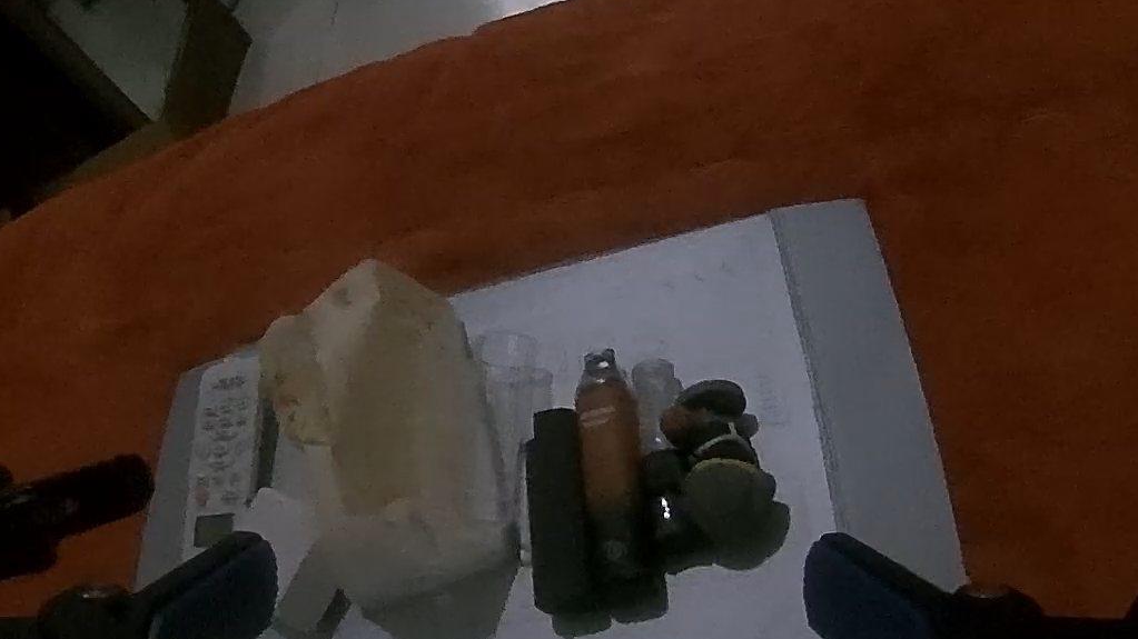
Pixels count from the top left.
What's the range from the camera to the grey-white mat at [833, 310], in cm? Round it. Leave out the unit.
37
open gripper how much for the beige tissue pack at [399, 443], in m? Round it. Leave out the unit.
0.09
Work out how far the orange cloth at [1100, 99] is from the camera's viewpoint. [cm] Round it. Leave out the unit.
35
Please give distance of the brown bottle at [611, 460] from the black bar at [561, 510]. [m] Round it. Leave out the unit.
0.03
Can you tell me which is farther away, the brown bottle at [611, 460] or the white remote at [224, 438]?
white remote
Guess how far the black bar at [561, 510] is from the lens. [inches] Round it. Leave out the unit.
14
